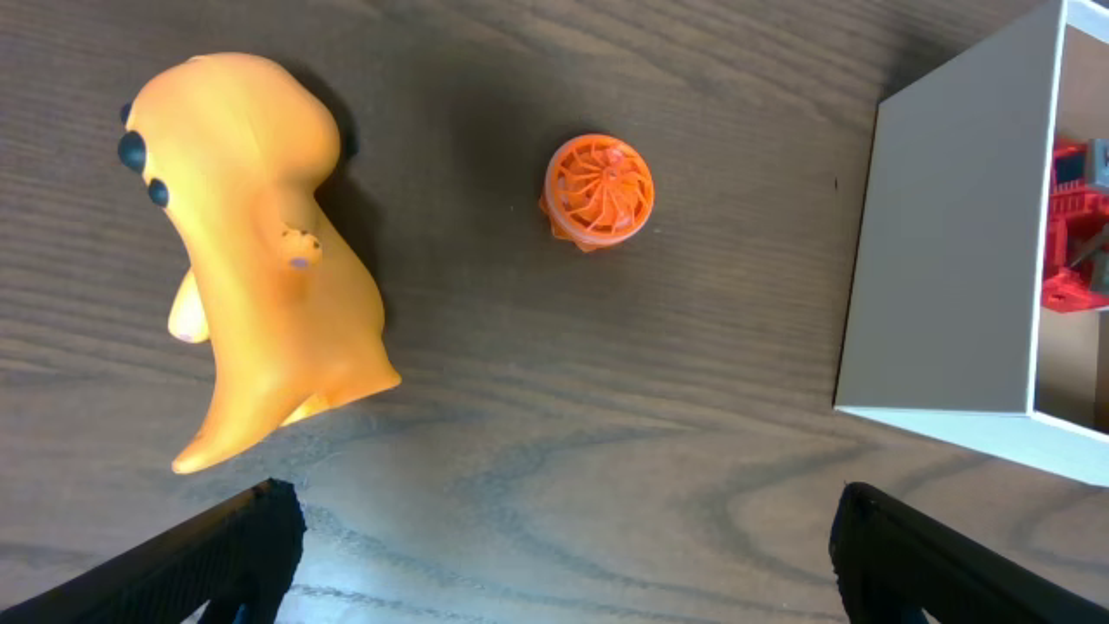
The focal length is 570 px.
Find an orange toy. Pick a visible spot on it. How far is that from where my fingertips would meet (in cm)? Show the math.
Where the fingertips would meet: at (553, 512), depth ~ 9.5 cm
Orange toy: at (229, 144), depth ~ 18.8 cm
Ahead = object depth - fingertip depth = 18.8 - 9.5 = 9.3 cm
Right of the fingertips ~ -11.0 cm
Down from the fingertips ~ -9.1 cm
Total distance = sqrt(ahead**2 + right**2 + down**2) = sqrt(9.3**2 + (-11.0)**2 + (-9.1)**2) = 17.0 cm
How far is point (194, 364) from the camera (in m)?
0.229
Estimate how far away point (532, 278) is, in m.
0.269
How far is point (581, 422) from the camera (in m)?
0.266
